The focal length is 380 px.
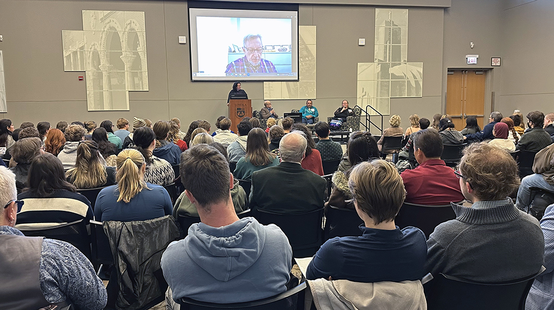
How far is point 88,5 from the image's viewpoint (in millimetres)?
10078

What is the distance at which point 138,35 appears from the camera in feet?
34.0

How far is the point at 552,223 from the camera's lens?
68.4 inches

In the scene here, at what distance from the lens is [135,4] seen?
10305 mm

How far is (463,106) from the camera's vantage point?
13.3 meters

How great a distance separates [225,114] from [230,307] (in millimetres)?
10181

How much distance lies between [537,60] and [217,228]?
536 inches

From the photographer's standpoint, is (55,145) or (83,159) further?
(55,145)

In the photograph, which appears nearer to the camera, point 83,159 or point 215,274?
point 215,274

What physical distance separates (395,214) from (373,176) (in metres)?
0.16

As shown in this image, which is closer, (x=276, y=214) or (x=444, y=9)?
(x=276, y=214)

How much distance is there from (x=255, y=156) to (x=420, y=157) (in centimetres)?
139

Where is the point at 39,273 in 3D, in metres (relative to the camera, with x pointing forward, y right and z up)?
(1.14, -0.71, -0.35)

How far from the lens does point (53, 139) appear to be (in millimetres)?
4375

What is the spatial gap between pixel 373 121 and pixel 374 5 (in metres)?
3.50

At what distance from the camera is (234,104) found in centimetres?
1002

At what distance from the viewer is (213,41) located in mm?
10695

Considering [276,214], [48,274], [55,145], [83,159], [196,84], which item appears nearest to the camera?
[48,274]

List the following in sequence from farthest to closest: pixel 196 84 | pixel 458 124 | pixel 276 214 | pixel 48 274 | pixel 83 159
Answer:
pixel 458 124, pixel 196 84, pixel 83 159, pixel 276 214, pixel 48 274

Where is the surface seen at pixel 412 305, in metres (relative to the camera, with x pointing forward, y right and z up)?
(1.33, 0.47, -0.52)

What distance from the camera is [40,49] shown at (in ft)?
32.7

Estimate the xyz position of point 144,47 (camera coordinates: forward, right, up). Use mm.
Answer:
(10445, -3609, 2916)

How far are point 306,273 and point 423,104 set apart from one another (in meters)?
11.9
